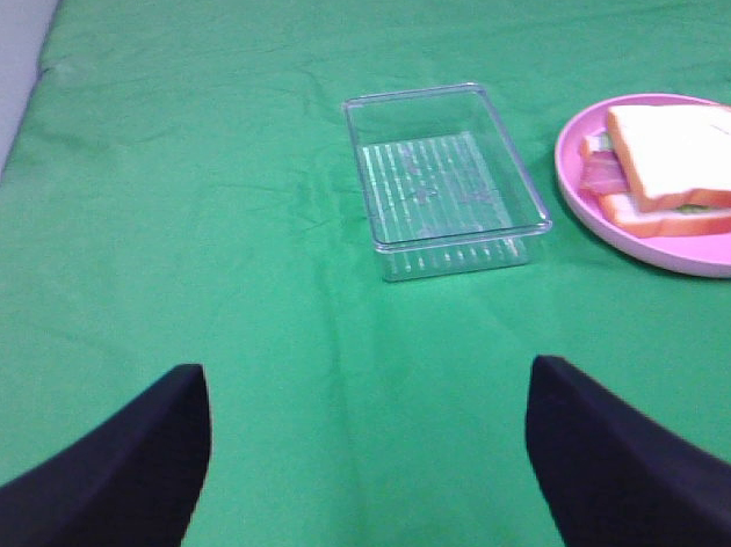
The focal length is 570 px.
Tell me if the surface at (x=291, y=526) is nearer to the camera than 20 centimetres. No.
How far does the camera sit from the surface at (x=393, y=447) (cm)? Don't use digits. Thirty-seven centimetres.
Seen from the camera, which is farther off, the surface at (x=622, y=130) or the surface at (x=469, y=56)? The surface at (x=469, y=56).
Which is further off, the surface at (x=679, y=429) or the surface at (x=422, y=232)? The surface at (x=422, y=232).
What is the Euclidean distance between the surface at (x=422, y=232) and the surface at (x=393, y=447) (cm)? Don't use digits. Nineteen centimetres.
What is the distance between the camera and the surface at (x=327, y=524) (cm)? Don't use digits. Thirty-four centimetres.
